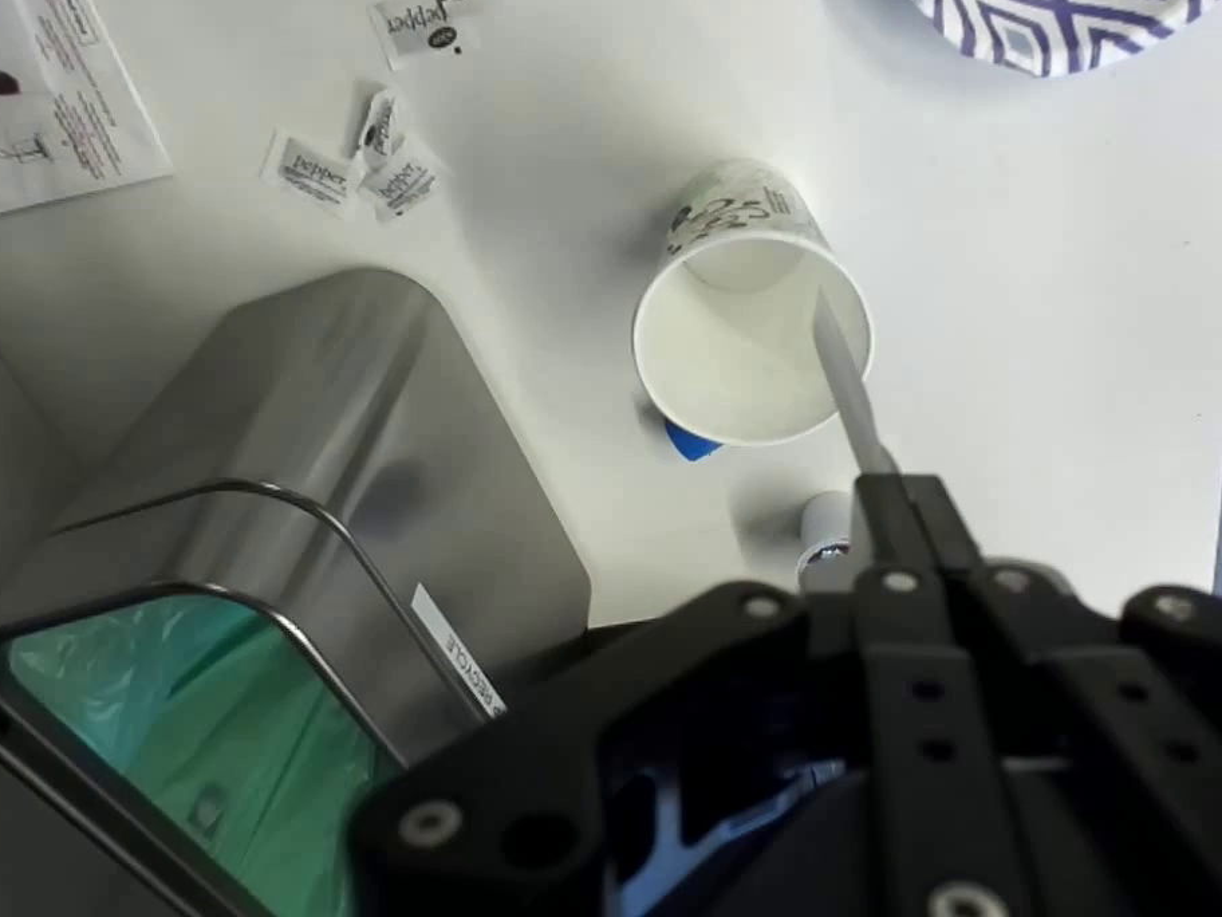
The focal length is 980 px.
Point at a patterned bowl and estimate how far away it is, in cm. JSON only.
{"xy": [1045, 23], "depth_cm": 38.5}
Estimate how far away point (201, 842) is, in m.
0.40
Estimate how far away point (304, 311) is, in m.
0.43
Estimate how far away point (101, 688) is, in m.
0.35
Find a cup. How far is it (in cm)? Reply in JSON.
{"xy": [724, 342], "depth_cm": 43.1}
